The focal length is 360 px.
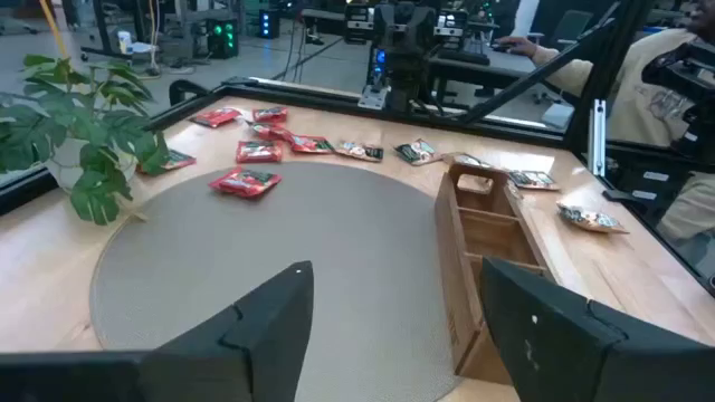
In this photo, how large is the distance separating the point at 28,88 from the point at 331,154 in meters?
0.35

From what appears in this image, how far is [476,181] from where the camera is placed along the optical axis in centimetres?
53.8

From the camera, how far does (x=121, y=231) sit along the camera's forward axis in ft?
1.16

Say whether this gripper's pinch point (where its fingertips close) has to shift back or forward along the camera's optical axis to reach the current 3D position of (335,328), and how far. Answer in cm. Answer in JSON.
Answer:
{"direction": "forward", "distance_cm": 17.7}

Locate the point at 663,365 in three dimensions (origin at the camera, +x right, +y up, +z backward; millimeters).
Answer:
(40, -21, -48)

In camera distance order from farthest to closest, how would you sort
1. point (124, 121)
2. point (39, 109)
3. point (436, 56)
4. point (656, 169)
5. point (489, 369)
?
1. point (436, 56)
2. point (656, 169)
3. point (124, 121)
4. point (39, 109)
5. point (489, 369)

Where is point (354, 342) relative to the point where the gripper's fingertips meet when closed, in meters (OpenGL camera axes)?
(-0.015, -0.087, -0.168)

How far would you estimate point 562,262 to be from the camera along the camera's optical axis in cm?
39.4

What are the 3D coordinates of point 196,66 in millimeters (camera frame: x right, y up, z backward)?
(-1983, 1666, -4332)

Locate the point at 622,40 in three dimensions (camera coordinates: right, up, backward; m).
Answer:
(0.451, 0.282, -0.615)

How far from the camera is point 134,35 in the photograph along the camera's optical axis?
4.15 m

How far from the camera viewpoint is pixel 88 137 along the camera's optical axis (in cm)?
31.6

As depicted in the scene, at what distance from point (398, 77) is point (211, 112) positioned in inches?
14.31

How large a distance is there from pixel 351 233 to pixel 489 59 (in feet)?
3.35

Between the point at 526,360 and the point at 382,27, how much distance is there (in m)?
0.54

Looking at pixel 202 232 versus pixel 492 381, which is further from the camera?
pixel 202 232

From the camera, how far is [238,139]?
1.890 ft

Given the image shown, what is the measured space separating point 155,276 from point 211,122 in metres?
0.37

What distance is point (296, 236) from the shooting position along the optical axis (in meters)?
0.38

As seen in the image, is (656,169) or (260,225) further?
(656,169)

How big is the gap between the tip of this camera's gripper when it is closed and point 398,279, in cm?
24.1

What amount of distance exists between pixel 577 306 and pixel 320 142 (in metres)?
0.55

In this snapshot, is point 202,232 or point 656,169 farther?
point 656,169

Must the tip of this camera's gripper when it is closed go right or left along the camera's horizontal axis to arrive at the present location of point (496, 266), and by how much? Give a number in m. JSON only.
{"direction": "right", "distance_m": 0.026}

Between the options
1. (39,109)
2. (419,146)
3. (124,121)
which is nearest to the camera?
(39,109)

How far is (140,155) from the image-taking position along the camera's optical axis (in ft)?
1.17

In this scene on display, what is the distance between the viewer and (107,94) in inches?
14.83
